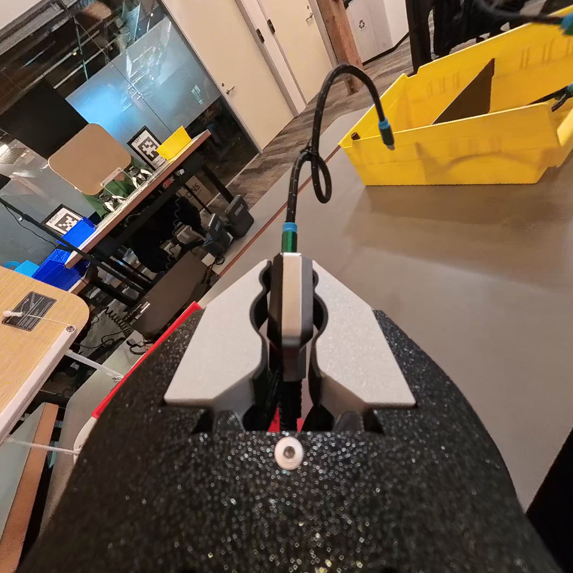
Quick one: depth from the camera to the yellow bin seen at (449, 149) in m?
0.33
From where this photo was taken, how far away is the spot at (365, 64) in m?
3.73
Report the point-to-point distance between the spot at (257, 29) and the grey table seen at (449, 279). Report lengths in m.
4.83
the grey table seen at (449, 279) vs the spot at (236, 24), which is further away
spot at (236, 24)
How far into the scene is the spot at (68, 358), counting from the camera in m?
2.01
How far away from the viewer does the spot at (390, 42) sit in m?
3.36
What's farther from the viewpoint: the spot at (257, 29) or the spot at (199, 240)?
spot at (257, 29)
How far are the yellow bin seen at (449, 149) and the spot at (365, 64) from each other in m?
4.82
